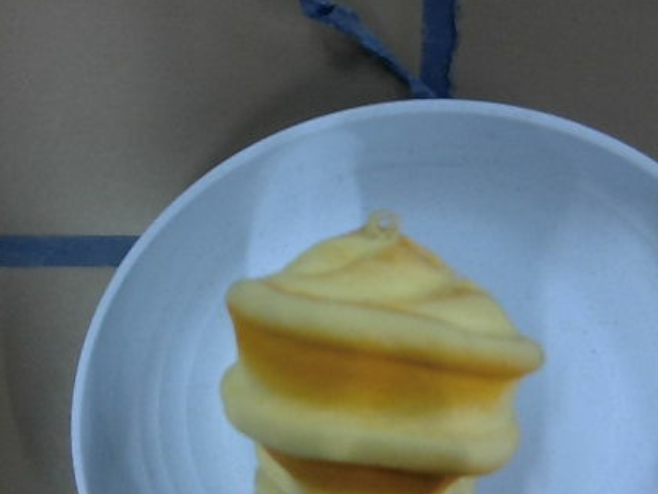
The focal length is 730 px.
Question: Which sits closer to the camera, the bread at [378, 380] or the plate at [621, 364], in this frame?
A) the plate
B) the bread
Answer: B

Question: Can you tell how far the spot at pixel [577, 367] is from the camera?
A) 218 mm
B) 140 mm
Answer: A

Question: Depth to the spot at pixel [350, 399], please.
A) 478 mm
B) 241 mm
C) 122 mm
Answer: C

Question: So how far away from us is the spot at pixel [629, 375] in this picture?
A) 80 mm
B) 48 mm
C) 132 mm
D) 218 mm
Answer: D

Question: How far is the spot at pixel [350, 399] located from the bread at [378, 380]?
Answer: 6 mm

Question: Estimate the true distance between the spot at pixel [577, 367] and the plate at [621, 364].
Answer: 13 mm

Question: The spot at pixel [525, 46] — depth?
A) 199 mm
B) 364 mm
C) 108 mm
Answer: A

